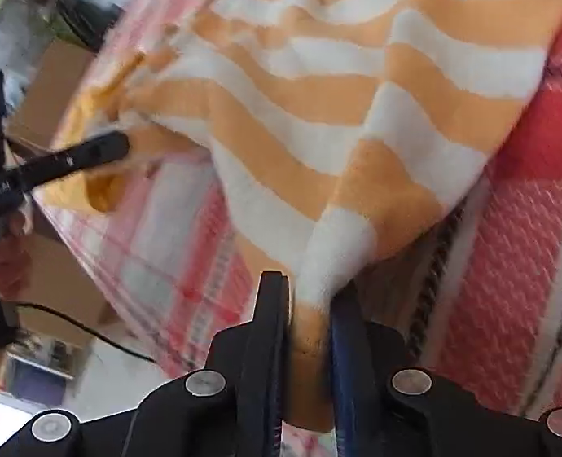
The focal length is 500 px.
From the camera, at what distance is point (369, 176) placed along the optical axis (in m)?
0.14

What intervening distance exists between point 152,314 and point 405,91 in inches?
9.35

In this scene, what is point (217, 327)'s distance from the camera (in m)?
0.26

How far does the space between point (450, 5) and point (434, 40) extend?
0.93 inches

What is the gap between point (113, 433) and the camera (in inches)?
3.06

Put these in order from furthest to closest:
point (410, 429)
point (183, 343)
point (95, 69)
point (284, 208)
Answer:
point (95, 69)
point (183, 343)
point (284, 208)
point (410, 429)

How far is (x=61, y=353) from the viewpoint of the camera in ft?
7.32

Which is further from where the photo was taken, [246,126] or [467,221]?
[246,126]

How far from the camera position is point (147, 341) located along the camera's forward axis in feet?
1.06

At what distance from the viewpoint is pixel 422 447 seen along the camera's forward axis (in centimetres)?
7.4

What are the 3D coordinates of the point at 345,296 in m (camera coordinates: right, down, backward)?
(0.015, 0.016, -0.117)

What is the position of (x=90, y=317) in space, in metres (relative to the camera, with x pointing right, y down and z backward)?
(-0.623, 0.305, -1.550)

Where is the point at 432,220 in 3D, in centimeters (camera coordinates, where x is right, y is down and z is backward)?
(4.4, -0.2, -14.2)

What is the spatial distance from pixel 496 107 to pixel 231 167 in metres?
0.11

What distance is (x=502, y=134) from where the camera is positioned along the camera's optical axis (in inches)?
5.81

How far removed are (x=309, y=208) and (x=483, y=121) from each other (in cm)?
7.4

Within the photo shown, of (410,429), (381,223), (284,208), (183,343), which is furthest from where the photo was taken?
(183,343)

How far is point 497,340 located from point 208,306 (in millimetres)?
172

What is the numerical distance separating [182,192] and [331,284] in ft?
0.84

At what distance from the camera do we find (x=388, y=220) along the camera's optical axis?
0.436 ft

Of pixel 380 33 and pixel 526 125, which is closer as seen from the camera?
pixel 526 125

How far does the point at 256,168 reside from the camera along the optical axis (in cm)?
20.9

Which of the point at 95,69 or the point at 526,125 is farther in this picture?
the point at 95,69
